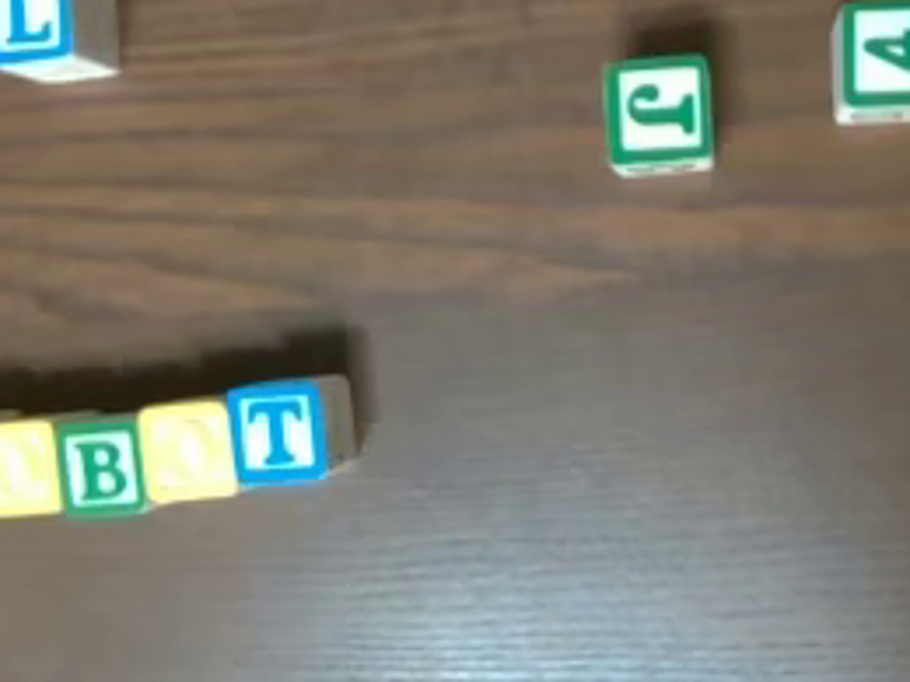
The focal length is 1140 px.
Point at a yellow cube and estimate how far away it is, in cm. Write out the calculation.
Pixel: (187, 428)
Edge pixels: (181, 402), (193, 500)
Span in the image = √((193 - 181)² + (500 - 402)²) = 99 px
Physical span ≈ 3.1 cm
Distance from the camera = focal length · physical span / span in the image = 1140 · 3.1 / 99 = 35.7 cm
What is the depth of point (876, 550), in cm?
35.7
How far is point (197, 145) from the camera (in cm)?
38.3
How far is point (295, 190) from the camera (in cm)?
37.9
